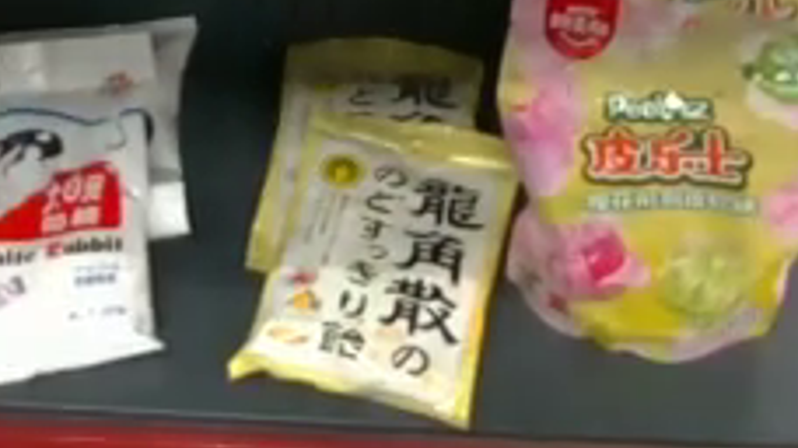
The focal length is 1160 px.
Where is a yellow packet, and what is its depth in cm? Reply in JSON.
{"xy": [386, 274], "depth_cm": 65.9}
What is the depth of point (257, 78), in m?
0.795
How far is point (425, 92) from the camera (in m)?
0.756
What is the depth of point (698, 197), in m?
0.582
